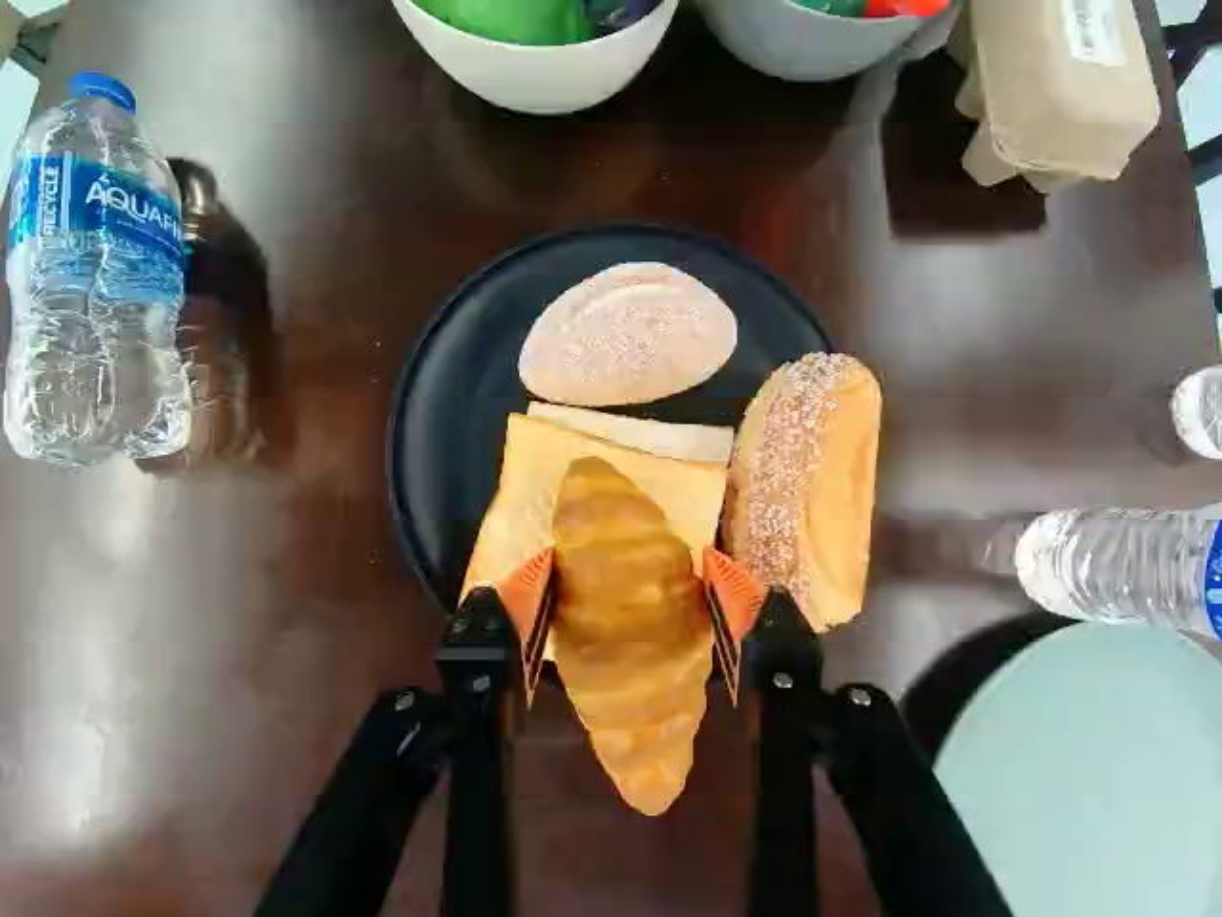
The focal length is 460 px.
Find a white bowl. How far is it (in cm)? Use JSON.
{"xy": [783, 39], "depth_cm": 24.7}
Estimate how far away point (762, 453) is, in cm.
21.3
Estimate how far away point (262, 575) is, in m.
0.228
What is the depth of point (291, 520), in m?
0.233
